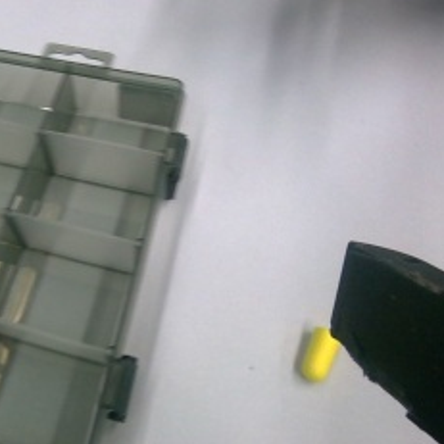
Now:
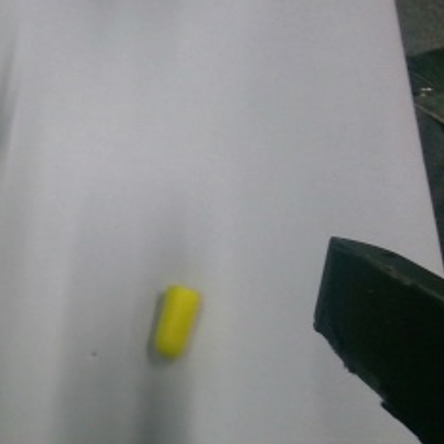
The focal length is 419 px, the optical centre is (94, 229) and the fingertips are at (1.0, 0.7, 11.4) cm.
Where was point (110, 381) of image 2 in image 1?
[262, 391]
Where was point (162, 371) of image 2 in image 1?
[304, 391]
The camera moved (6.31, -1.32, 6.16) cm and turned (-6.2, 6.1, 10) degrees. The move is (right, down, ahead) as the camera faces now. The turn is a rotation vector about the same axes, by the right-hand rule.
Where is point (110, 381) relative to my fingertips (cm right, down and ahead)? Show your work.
Same point in image 1: (262, 391)
Lens distortion: small
Corrected for the turn = (262, 391) rotated by (6.2, -6.1, -10) degrees = (228, 311)
Disparity in x = 228 - 110 = 118 px
Pixels from centre = 228 - 94 = 134 px
Depth = (focal length * move right - pixels from centre * move ahead) / disparity = (419 * 6.31 - 134 * 6.16) / 118 = (2643.89 - 825.44) / 118 = 1818.45 / 118 = 15.4 cm
Right of the camera = (x - centre x) * depth / focal length = (110 - 94) * 15.4 / 419 = 0.6 cm
Down from the camera = (y - centre y) * depth / focal length = (381 - 229) * 15.4 / 419 = 5.6 cm
From the fingertips = (right, down, depth) - fingertips = (0.6, 5.6, 15.4) - (1.0, 0.7, 11.4) = (-0.4, 4.9, 4.0) cm
Would closing now pinch that exact spot? no
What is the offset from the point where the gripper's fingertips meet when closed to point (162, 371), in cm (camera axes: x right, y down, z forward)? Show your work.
Same point in image 1: (304, 391)
Lens distortion: small
Corrected for the turn = (304, 391) rotated by (6.2, -6.1, -10) degrees = (265, 303)
Disparity in x = 265 - 162 = 103 px
Pixels from centre = 265 - 94 = 171 px
Depth = (focal length * move right - pixels from centre * move ahead) / disparity = (419 * 6.31 - 171 * 6.16) / 103 = (2643.89 - 1053.36) / 103 = 1590.53 / 103 = 15.4 cm
Right of the camera = (x - centre x) * depth / focal length = (162 - 94) * 15.4 / 419 = 2.5 cm
Down from the camera = (y - centre y) * depth / focal length = (371 - 229) * 15.4 / 419 = 5.2 cm
From the fingertips = (right, down, depth) - fingertips = (2.5, 5.2, 15.4) - (1.0, 0.7, 11.4) = (1.5, 4.5, 4.0) cm
Would closing now pinch that exact spot? no
